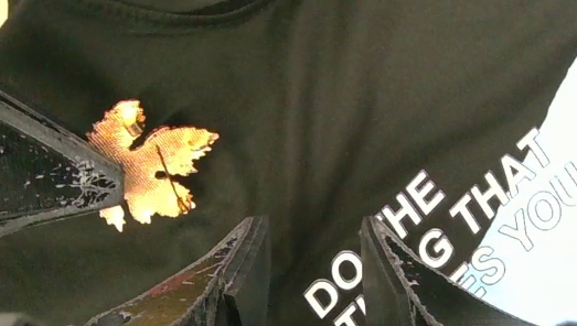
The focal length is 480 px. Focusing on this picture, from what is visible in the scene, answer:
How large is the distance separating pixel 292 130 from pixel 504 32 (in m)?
0.09

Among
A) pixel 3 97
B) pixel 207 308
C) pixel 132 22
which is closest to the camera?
pixel 207 308

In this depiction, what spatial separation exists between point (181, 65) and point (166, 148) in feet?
0.13

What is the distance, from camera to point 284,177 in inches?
6.84

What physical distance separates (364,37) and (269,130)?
4.9cm

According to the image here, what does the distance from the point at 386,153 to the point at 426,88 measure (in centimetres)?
2.8

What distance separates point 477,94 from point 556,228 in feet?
0.18

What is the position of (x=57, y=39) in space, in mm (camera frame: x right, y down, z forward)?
(-84, -46, 181)

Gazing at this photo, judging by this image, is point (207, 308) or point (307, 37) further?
point (307, 37)

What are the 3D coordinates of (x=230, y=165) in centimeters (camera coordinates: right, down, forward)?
(-2.1, 0.1, 17.7)

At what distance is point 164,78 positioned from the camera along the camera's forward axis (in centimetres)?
18.2

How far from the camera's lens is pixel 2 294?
0.580 ft

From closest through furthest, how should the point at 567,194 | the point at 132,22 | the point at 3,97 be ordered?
the point at 3,97
the point at 567,194
the point at 132,22

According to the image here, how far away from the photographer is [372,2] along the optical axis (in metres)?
0.17

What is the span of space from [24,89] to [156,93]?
0.05 m

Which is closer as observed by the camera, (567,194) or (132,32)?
(567,194)

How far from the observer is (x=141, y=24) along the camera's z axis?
18.0cm

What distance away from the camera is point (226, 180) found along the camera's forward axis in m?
0.18

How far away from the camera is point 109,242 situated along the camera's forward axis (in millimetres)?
178

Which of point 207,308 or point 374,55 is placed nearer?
point 207,308

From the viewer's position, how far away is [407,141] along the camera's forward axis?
6.67 inches

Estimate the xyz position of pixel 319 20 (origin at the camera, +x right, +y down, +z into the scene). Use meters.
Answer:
(0.012, -0.053, 0.178)

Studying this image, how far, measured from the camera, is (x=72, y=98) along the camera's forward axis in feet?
0.60
